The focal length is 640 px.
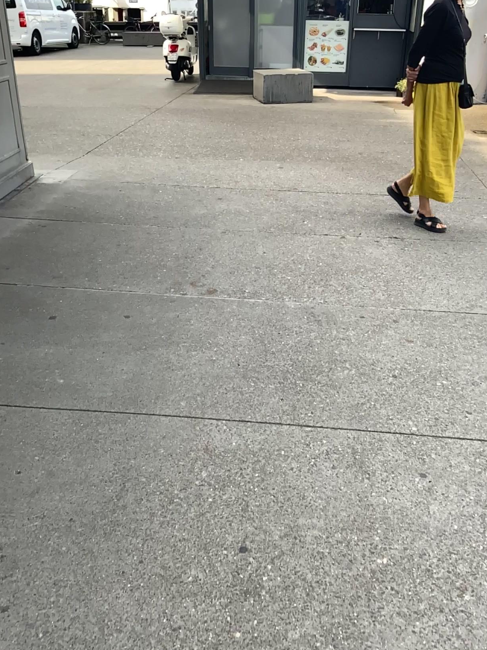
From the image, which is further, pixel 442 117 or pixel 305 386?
pixel 442 117

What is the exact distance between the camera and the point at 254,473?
2.14m

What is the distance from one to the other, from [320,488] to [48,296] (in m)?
2.00

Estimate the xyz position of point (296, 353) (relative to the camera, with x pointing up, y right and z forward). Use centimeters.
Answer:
(-13, 24, 288)

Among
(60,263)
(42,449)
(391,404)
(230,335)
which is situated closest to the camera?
(42,449)

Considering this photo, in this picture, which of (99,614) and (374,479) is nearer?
(99,614)

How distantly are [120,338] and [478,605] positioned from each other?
192 centimetres

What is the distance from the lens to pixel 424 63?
400 cm

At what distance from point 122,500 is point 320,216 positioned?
3150 millimetres

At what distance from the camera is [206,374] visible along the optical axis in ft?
8.89

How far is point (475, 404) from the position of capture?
2.50m

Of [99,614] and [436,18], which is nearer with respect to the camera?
[99,614]

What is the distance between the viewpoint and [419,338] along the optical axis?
3.01m

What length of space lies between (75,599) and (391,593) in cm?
84

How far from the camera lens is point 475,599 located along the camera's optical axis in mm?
1671

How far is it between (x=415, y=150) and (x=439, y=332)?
170 centimetres

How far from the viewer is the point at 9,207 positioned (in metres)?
4.84

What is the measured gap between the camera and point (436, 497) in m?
2.02

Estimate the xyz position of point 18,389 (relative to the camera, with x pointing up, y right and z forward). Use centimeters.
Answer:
(-26, -91, 261)

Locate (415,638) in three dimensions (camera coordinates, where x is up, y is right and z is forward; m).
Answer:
(-0.78, 0.43, 1.57)

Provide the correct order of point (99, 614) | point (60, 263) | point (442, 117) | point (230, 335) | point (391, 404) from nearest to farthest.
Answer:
1. point (99, 614)
2. point (391, 404)
3. point (230, 335)
4. point (60, 263)
5. point (442, 117)

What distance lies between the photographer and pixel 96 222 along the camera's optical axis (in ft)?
14.9

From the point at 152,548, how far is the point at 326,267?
2365 mm
